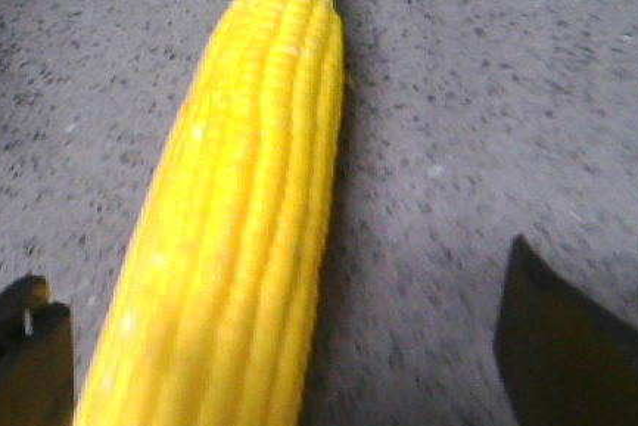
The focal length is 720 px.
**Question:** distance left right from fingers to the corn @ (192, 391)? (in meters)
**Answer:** 0.019 meters left

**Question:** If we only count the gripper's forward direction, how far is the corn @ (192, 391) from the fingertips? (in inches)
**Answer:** 1.1 inches

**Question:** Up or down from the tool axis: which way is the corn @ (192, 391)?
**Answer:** down

